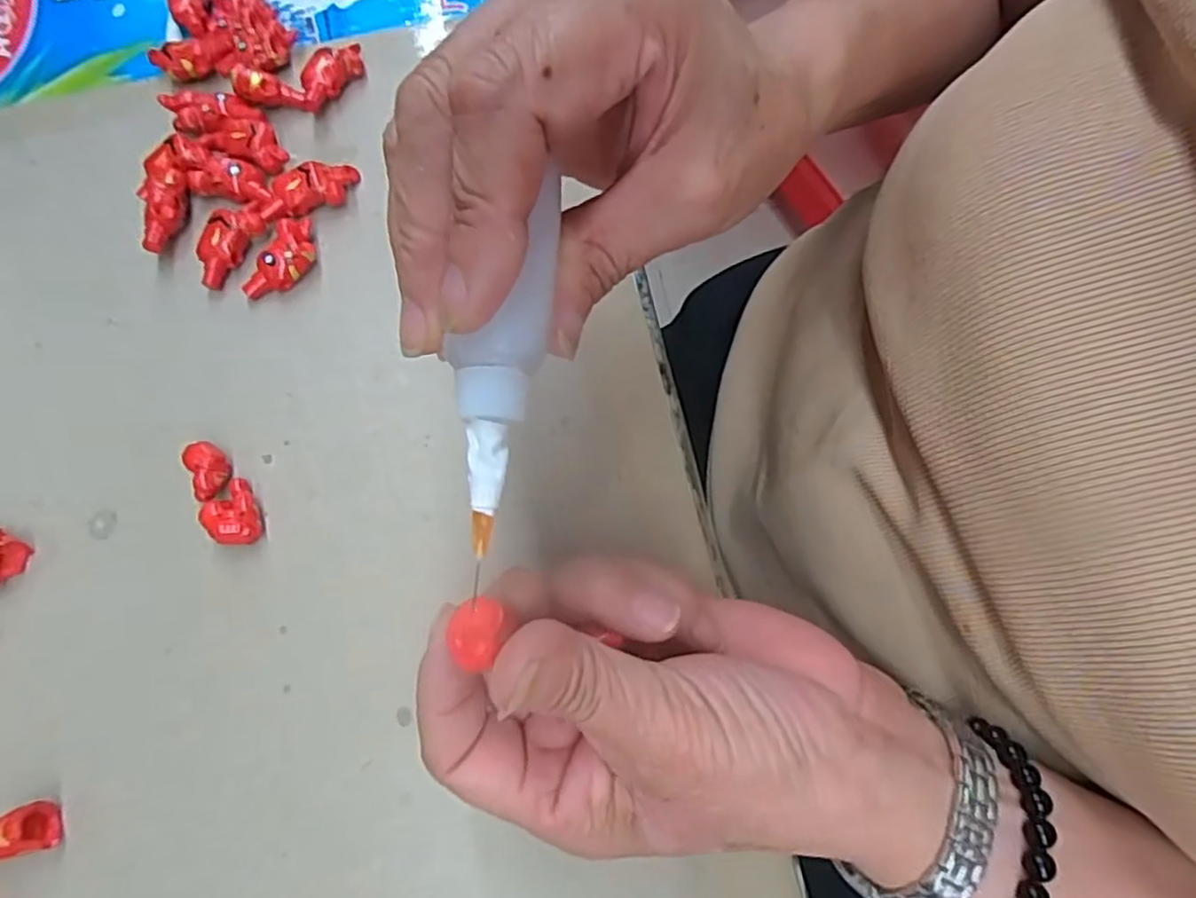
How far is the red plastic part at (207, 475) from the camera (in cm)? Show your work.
Edge pixels: (194, 442), (214, 498)
Physical size ≈ 2.2 cm
Size in the image = √((214 − 194)² + (498 − 442)²) = 59 px
Focal length ≈ 700 px
Depth = focal length × physical size ÷ size in the image = 700 × 2.2 ÷ 59 = 26.1 cm
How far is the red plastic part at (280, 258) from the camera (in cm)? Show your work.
Edge pixels: (306, 217), (253, 300)
Physical size ≈ 4.0 cm
Size in the image = √((306 − 253)² + (300 − 217)²) = 98 px
Depth = focal length × physical size ÷ size in the image = 700 × 4.0 ÷ 98 = 28.6 cm
